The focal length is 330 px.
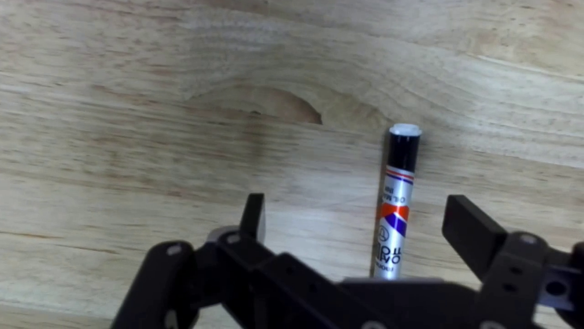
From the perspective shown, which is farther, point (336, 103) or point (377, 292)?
point (336, 103)

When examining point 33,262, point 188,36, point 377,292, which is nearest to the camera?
point 377,292

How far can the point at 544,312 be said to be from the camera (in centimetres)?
22.7

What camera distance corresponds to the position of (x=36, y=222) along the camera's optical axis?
0.204 metres

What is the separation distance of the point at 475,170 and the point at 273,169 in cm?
11.9

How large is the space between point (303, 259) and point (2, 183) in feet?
0.606

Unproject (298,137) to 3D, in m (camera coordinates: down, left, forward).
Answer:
(-0.017, -0.002, 0.191)

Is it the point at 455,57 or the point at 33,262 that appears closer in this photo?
the point at 455,57

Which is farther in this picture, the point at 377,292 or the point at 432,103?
the point at 432,103

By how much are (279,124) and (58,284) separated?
17.8 cm

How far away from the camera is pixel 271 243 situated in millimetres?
210

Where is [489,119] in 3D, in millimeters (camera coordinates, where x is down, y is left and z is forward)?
(-26, -110, 189)

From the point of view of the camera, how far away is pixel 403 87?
18.4cm

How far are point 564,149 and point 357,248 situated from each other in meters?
0.133

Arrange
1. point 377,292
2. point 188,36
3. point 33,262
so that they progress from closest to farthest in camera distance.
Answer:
point 377,292
point 188,36
point 33,262

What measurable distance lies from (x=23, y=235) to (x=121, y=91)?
11.3cm

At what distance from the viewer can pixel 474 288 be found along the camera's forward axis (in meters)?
0.221

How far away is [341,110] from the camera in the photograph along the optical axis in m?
0.187

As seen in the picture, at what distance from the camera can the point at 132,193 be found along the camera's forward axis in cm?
20.0

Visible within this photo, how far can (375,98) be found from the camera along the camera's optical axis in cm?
18.5

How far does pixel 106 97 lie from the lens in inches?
7.24

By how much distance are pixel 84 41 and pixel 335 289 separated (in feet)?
0.589

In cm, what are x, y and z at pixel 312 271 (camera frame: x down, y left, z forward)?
(2.9, -0.5, 9.2)
